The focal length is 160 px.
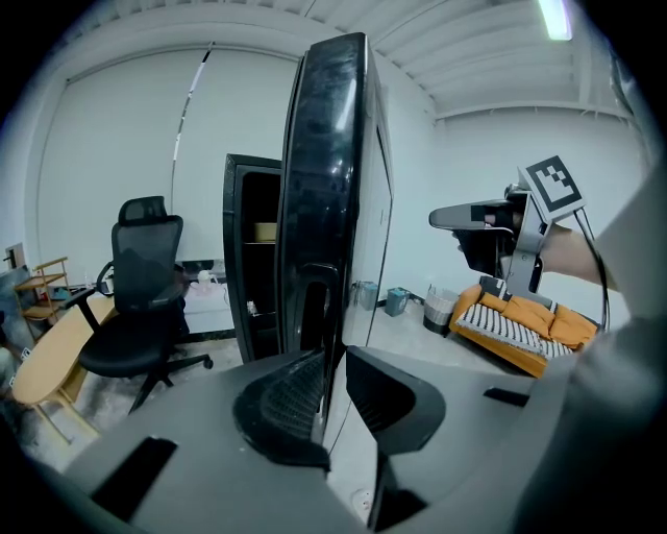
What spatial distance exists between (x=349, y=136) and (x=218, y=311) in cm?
129.9

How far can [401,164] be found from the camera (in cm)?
144.5

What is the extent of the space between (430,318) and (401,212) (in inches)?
46.81

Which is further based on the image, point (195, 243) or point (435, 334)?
point (435, 334)

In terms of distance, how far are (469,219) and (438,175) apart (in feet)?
7.806

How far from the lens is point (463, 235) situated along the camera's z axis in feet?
0.599

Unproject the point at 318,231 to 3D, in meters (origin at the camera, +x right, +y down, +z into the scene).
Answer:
(-0.009, -0.023, 0.098)

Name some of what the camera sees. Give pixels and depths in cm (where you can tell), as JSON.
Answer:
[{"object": "open cabinet", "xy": [249, 260]}, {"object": "door", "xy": [328, 158], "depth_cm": 9.1}]

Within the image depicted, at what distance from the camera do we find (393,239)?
169.7 cm

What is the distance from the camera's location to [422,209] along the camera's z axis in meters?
1.822

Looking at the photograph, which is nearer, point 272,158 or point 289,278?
point 289,278

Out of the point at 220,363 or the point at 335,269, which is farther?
the point at 220,363

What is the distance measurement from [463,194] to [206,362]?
2.984 metres

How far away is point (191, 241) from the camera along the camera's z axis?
94.0 cm

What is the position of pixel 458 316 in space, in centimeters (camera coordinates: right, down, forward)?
(110.9, 44.0, 114.1)

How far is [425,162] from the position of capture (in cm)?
161.9

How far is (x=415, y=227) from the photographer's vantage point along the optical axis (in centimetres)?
184.3

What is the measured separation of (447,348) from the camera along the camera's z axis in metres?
1.159
